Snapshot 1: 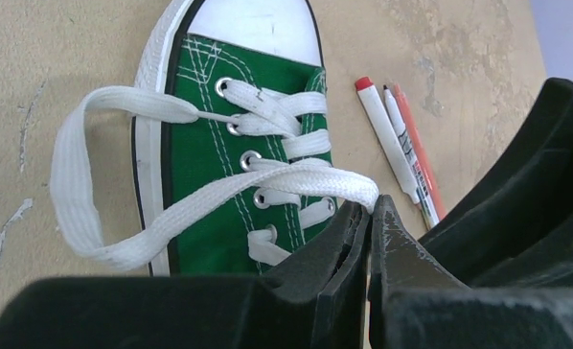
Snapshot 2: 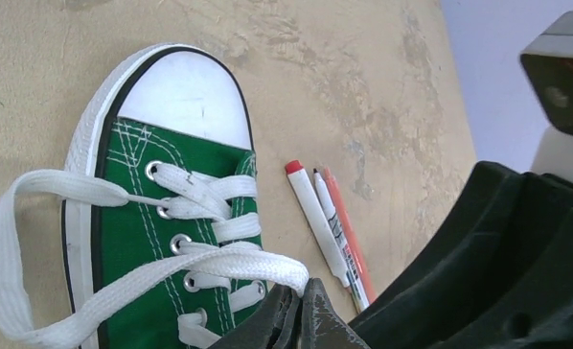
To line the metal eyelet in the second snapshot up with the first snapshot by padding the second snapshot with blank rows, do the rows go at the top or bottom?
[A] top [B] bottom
B

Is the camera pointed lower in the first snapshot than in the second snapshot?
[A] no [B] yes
B

